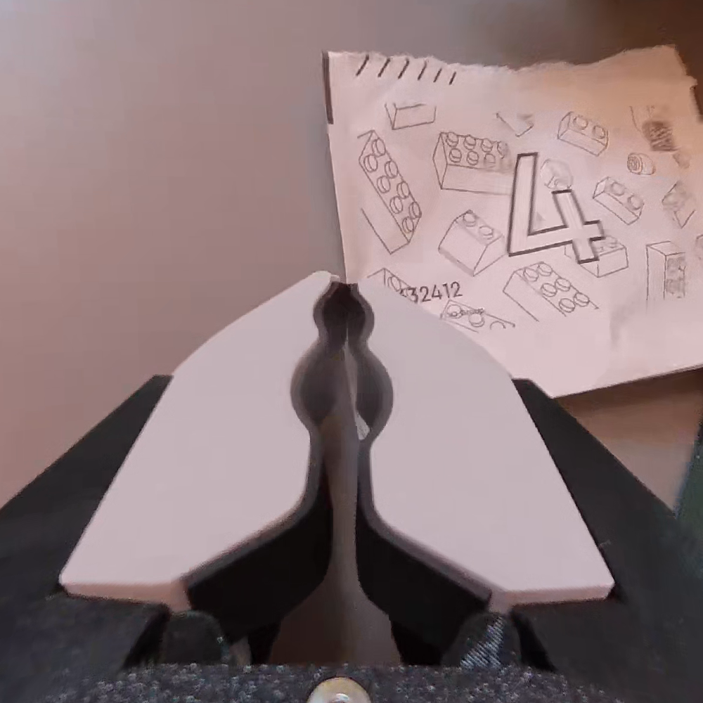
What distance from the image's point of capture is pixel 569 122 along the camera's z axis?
0.567 ft

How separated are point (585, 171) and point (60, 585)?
170mm

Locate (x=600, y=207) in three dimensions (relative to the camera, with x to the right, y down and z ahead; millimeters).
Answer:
(75, -44, 170)

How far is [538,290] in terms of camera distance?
0.16 m

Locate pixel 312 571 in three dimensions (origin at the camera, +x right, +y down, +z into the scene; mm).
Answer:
(-5, 28, 75)

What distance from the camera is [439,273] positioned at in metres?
0.15

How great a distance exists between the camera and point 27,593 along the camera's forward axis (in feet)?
0.21

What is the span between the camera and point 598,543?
7.0 cm

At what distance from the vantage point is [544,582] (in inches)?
2.58

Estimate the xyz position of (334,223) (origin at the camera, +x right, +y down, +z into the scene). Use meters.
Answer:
(-0.005, -0.035, 0.149)

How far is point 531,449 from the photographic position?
0.08 m

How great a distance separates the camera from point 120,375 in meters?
0.13

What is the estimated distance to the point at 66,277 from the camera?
0.410ft
